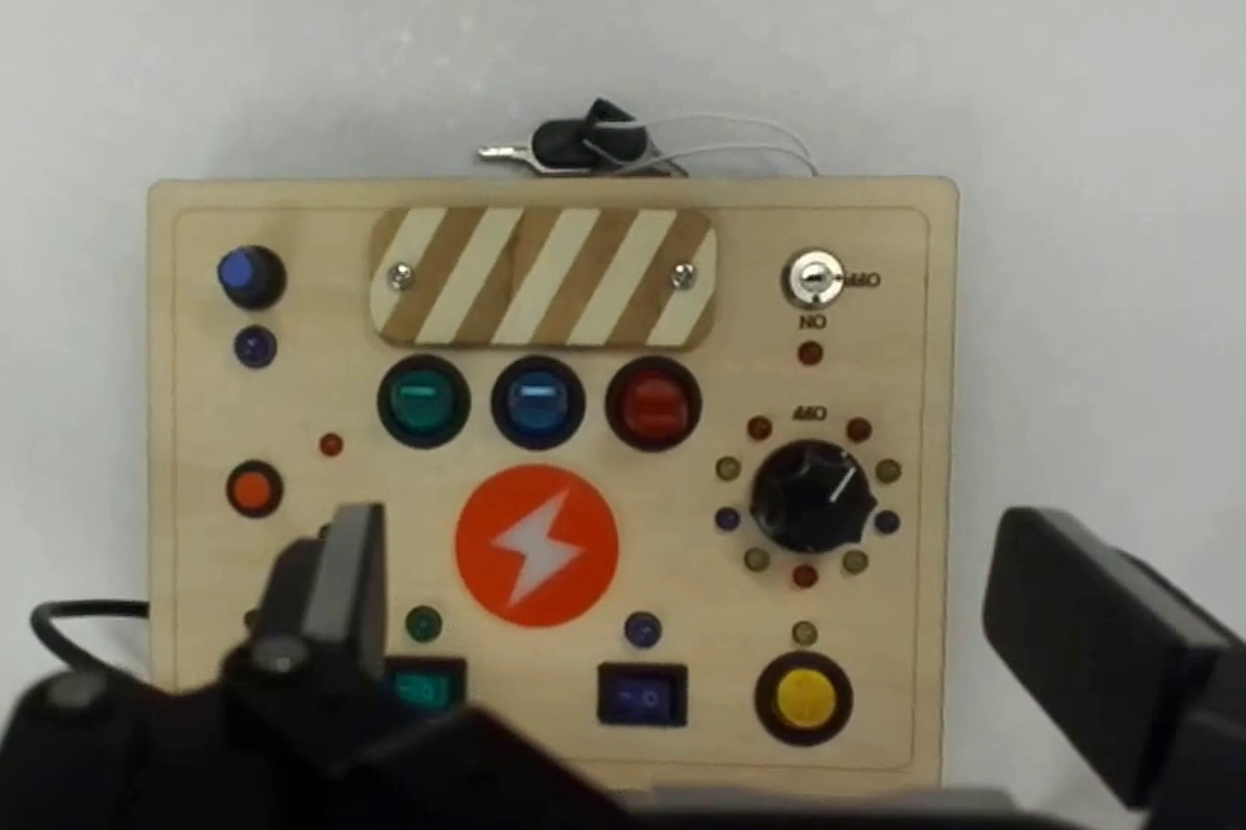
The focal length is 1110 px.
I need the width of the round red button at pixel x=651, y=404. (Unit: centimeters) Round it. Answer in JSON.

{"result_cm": 2}

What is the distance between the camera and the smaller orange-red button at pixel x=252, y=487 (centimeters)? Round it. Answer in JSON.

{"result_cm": 27}

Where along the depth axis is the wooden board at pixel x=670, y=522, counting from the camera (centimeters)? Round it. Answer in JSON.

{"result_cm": 27}

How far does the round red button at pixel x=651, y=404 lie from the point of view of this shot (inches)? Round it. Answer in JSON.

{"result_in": 10}

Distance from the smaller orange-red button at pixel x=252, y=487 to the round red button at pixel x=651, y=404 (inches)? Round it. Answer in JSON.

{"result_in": 4}

